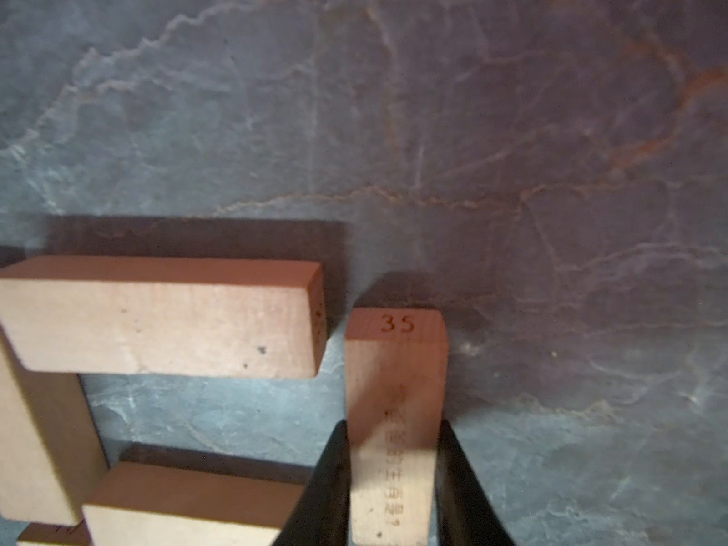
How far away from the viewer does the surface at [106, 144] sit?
approx. 77 mm
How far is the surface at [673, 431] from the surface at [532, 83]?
approx. 111 mm
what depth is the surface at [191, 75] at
approx. 69 mm
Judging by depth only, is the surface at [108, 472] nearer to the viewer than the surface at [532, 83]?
no
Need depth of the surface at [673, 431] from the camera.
approx. 92 mm
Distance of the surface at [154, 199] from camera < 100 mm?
yes
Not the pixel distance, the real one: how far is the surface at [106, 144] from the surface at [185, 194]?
approx. 20 mm
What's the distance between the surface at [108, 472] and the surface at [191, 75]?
approx. 125 mm
